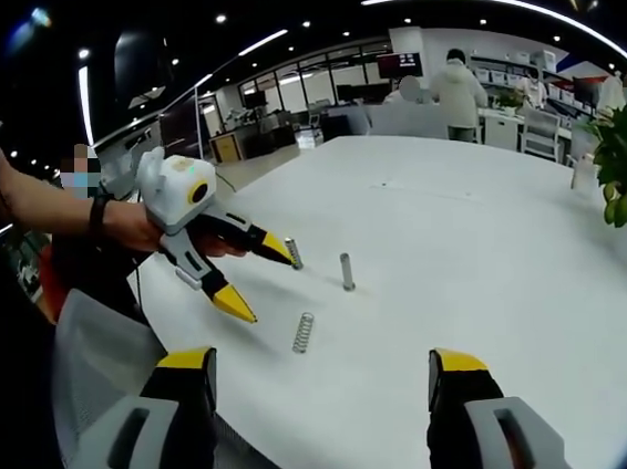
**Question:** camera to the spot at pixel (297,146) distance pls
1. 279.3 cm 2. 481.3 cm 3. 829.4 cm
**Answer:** 2.

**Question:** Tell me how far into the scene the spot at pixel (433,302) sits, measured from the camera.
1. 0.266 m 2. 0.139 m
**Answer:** 1.

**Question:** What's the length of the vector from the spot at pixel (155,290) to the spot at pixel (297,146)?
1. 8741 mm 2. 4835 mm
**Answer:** 2.

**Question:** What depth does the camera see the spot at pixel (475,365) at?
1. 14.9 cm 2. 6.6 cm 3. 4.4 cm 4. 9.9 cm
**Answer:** 2.

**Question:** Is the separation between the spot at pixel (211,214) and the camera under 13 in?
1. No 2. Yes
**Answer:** 2.

